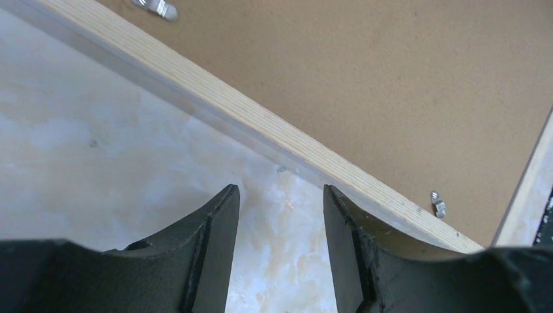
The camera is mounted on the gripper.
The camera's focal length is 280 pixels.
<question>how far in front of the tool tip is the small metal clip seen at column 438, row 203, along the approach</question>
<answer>about 0.031m</answer>
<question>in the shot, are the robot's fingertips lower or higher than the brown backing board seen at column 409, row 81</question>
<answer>lower</answer>
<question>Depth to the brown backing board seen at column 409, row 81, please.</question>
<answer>about 0.209m</answer>
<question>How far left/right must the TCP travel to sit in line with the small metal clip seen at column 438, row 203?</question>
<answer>0.122m to the right</answer>
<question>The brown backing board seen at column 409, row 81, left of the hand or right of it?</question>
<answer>right</answer>
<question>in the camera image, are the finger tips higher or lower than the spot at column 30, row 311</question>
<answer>higher</answer>
